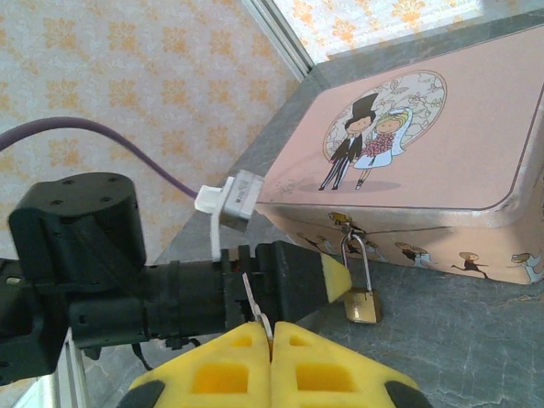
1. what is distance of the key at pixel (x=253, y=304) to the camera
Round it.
about 9 inches
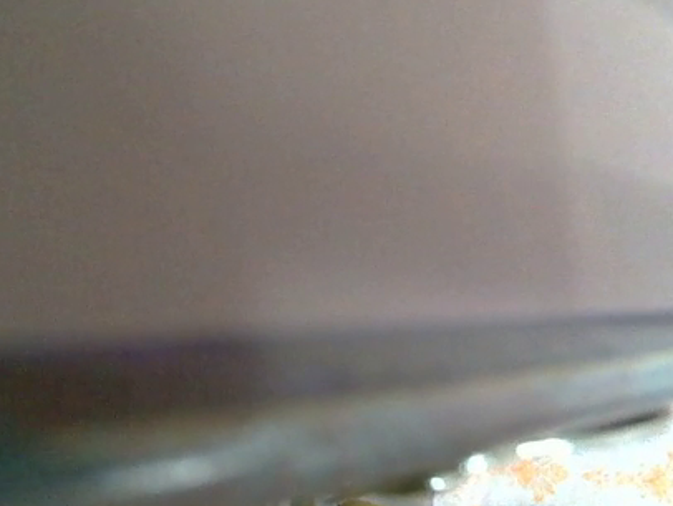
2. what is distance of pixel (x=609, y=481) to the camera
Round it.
about 26 inches
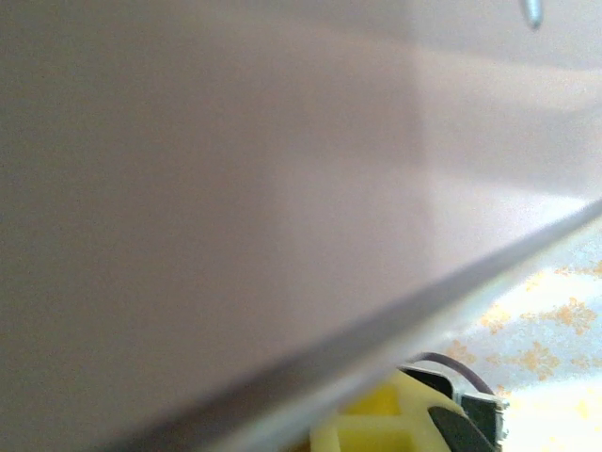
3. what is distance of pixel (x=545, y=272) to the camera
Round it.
about 25 inches
